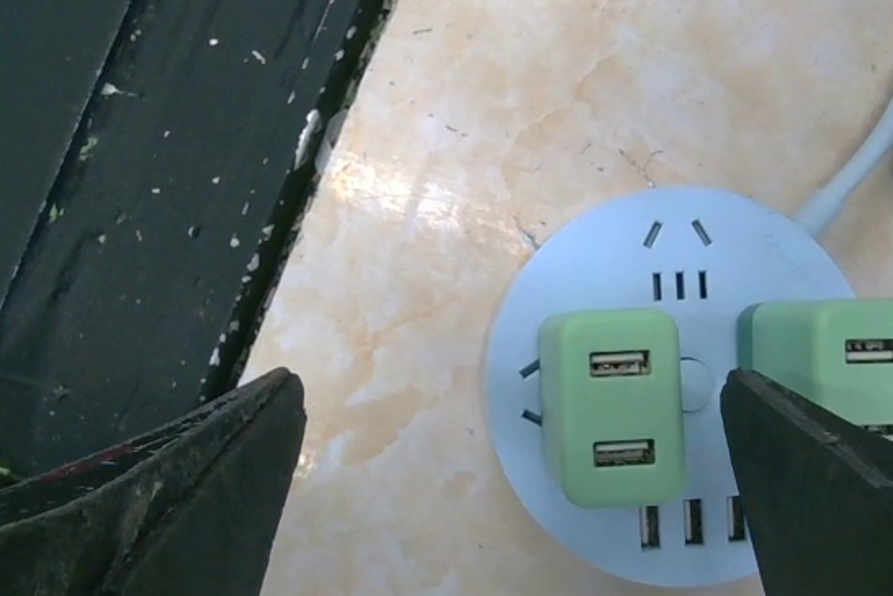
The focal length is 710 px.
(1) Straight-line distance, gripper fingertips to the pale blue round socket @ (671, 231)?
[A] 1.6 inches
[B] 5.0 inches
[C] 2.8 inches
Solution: C
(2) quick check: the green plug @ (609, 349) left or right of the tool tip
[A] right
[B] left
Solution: A
